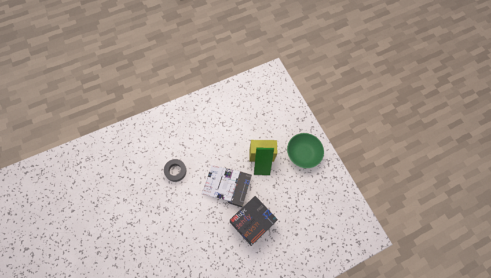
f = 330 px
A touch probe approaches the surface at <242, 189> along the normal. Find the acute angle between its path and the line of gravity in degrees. 0
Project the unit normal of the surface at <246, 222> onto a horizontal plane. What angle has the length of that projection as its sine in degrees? 0
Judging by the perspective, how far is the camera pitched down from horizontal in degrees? 69
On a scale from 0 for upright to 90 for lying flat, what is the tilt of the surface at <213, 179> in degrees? 73
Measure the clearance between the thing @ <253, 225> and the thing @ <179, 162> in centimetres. 16.8
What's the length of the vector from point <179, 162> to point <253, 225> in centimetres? 25.8
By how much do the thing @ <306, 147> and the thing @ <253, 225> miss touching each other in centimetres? 14.0
